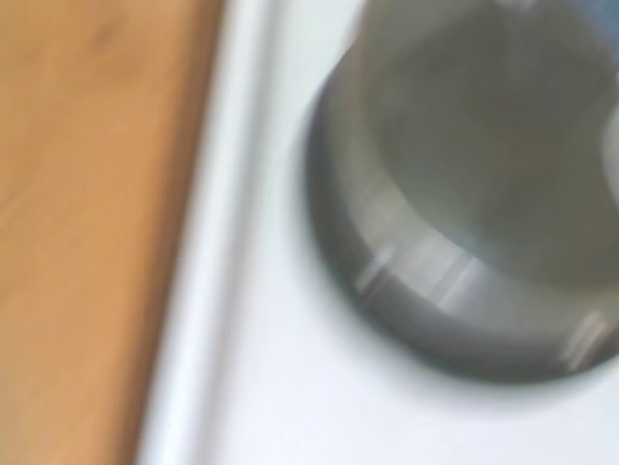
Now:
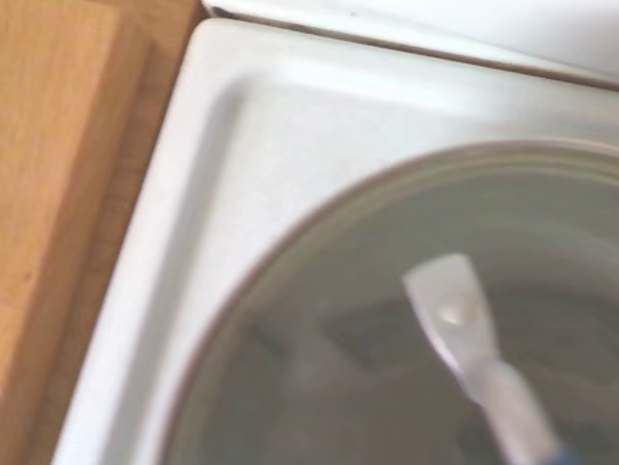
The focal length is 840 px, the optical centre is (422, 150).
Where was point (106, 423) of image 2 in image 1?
[243, 164]
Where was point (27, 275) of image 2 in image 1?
[171, 68]
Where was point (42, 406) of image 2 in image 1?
[192, 163]
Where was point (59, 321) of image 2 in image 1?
[194, 104]
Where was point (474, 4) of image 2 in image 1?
out of view
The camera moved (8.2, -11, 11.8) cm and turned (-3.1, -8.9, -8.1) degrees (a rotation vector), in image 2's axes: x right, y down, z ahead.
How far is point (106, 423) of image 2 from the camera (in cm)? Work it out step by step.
Match in image 1: (243, 164)
Lens distortion: small
With the camera's turn undone = (243, 164) rotated by (3.1, 8.9, 8.1) degrees = (379, 103)
Shift in y = 103 − 423 = -320 px
Pixels from centre = 103 − 150 = -47 px
Depth = (focal length × move down − pixels from centre × move ahead) ÷ shift = (840 × (-11) − (-47) × 11.8) ÷ (-320) = (-9240 − (-554.6)) ÷ (-320) = -8685.4 ÷ (-320) = 27.1 cm
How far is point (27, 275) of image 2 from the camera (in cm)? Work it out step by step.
Match in image 1: (171, 68)
Lens distortion: small
With the camera's turn undone = (171, 68) rotated by (3.1, 8.9, 8.1) degrees = (323, 1)
Shift in x = 323 − 27 = 296 px
Pixels from centre = 323 − 422 = -99 px
Depth = (focal length × move right − pixels from centre × move ahead) ÷ shift = (840 × 8.2 − (-99) × 11.8) ÷ 296 = (6888 − (-1168.2)) ÷ 296 = 8056.2 ÷ 296 = 27.2 cm
